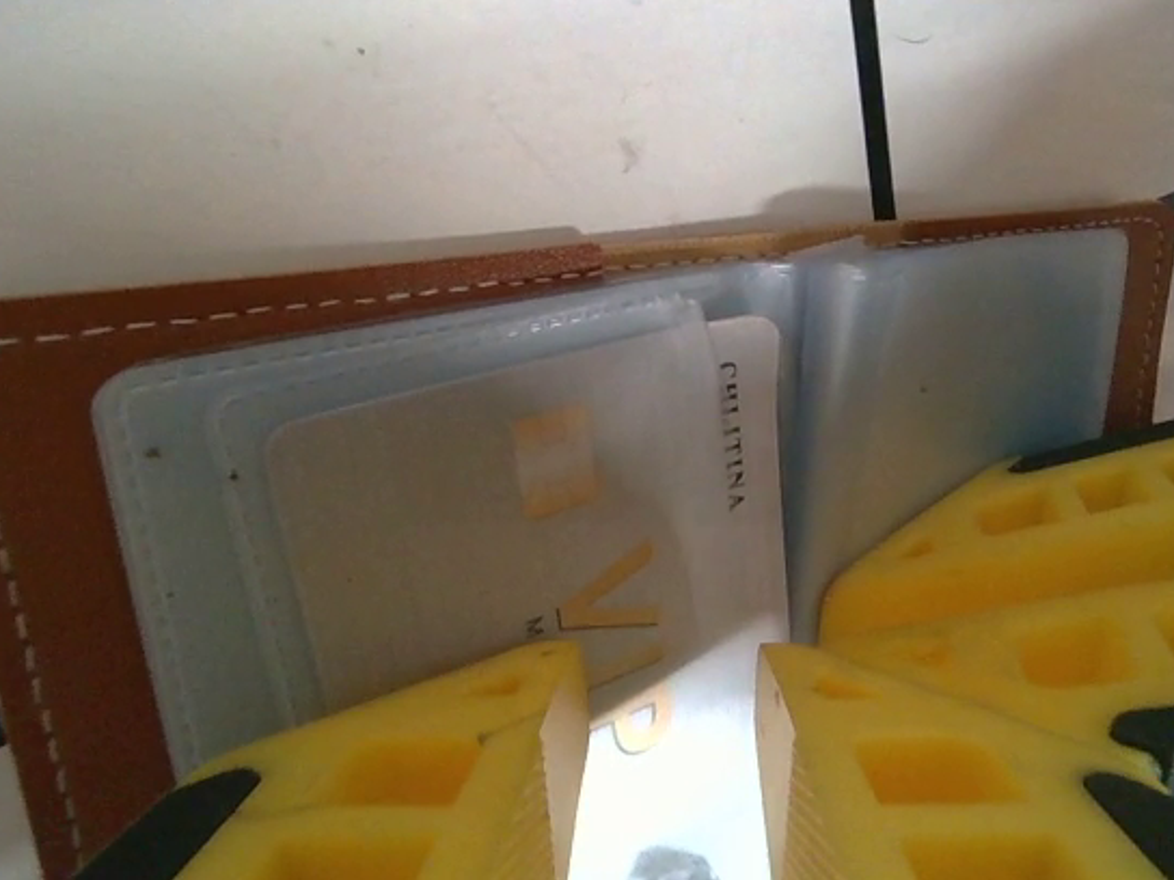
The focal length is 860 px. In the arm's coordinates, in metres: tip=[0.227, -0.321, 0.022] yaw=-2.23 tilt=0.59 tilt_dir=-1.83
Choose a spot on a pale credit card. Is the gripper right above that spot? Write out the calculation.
Pale credit card: pixel (508, 518)
Going straight down, the gripper lands at: (646, 662)
Gap right in the image ≈ -0.015 m
Gap up in the image ≈ 0.021 m
Image right, in the arm's axes = (cos(yaw), sin(yaw)) = (cos(-2.23), sin(-2.23)) = (-0.612, -0.790)
Image up, in the arm's axes = (-sin(yaw), cos(yaw)) = (0.790, -0.612)
Move = gap right × image right + gap up × image up = -0.015 × (-0.612, -0.790) + 0.021 × (0.790, -0.612) = (0.026, -0.001) m
New position = tip + move = (0.227, -0.321) + (0.026, -0.001) = (0.253, -0.322) m
Length of the move = √(0.026² + (-0.001)²) = 0.026 m
Lined up (within 0.02 m)? 0.026 ≥ 0.02, so no
